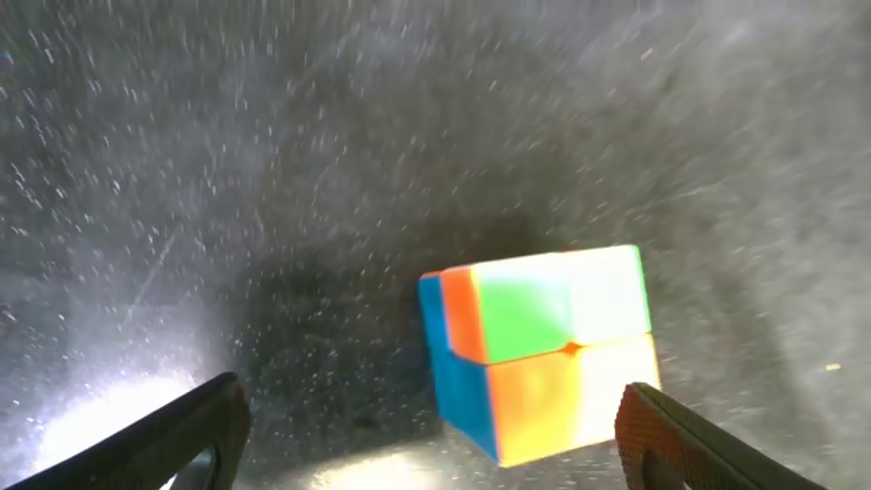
Verify: TCP axis passes within 1 cm of the multicoloured cube at (536, 350). True or false?
false

Where along the depth axis is the multicoloured cube at (536, 350), counting from the camera?
approx. 11.4 cm

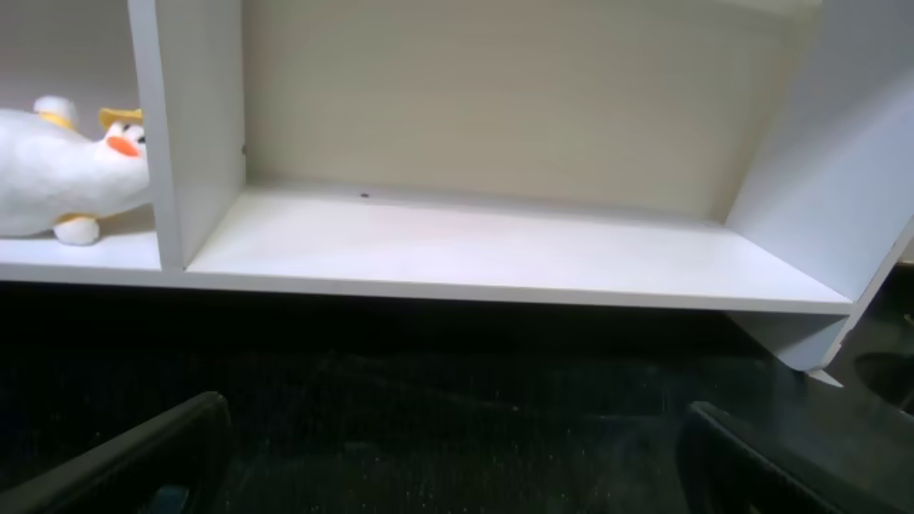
Where along the depth axis is the white plush duck at (59, 180), counting from the camera?
approx. 29.1 cm

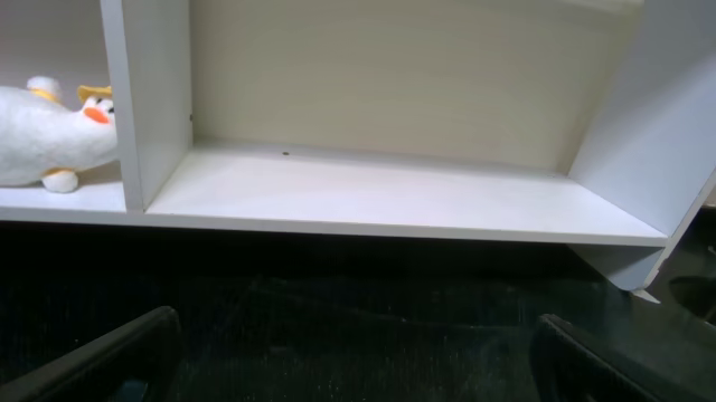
Where along the depth axis is the white duck at (50, 133), counting from the camera?
approx. 29.2 cm

